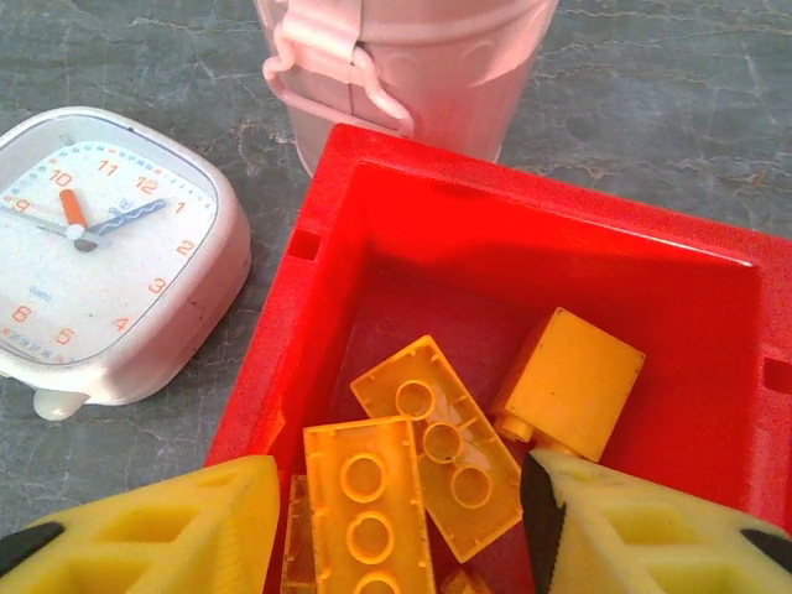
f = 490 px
Which edge of the white alarm clock, right or left as the camera sees it, should a person grab to hold it at the end nearest the gripper?
Answer: right
Which direction, right or left, is a sideways-moving arm going if it passes over the white alarm clock before the pink cup?
Answer: right
Would a line sliding down from the top of the photo reach the pink cup before the white alarm clock?
Answer: yes
